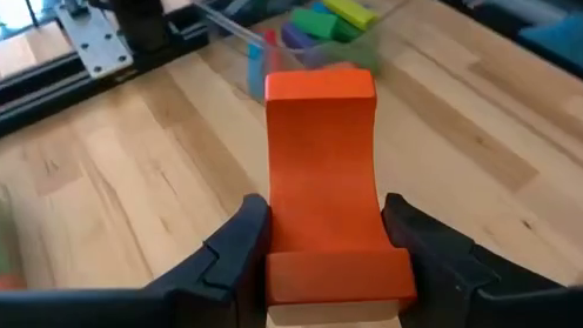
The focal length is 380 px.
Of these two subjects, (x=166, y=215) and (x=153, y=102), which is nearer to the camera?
(x=166, y=215)

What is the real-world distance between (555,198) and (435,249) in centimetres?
33.0

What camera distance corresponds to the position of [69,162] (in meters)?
0.368

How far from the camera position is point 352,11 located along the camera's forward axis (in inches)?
17.92

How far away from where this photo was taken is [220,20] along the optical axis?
46.4cm

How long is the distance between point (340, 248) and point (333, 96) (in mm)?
36

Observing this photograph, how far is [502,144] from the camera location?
368 mm

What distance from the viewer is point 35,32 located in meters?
0.471

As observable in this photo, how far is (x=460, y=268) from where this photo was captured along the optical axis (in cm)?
6.5

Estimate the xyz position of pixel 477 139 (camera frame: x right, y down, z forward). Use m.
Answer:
(0.182, -0.024, 0.372)

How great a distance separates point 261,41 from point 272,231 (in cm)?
37.1

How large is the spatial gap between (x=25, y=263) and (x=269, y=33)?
0.337 m

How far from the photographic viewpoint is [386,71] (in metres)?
0.433

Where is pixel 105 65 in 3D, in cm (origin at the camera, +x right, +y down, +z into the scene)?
(-21.0, -11.1, 42.2)

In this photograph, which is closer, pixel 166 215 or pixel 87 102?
pixel 166 215

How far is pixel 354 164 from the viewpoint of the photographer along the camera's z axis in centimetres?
9.6

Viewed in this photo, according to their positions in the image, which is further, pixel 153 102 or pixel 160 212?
pixel 153 102

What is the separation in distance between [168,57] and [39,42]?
16.5 cm

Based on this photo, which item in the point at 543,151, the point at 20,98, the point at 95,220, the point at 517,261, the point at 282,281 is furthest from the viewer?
the point at 20,98

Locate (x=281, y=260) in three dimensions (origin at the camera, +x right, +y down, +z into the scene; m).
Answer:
(-0.002, 0.020, 0.079)

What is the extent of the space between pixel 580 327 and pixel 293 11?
49.8 cm

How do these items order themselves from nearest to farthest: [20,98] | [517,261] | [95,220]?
1. [517,261]
2. [95,220]
3. [20,98]

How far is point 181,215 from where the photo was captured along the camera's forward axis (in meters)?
0.331
